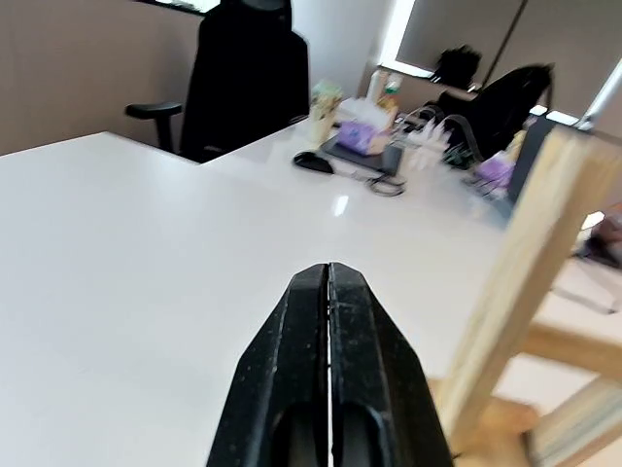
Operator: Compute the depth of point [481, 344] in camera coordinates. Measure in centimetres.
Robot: roughly 17.6 centimetres
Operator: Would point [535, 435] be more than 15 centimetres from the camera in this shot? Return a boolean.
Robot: true
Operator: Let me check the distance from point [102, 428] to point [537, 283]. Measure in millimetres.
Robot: roughly 278 millimetres
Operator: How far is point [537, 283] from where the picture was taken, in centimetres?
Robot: roughly 14.7 centimetres
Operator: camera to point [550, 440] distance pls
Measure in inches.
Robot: roughly 9.0 inches
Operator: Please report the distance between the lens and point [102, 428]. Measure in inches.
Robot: roughly 7.7 inches
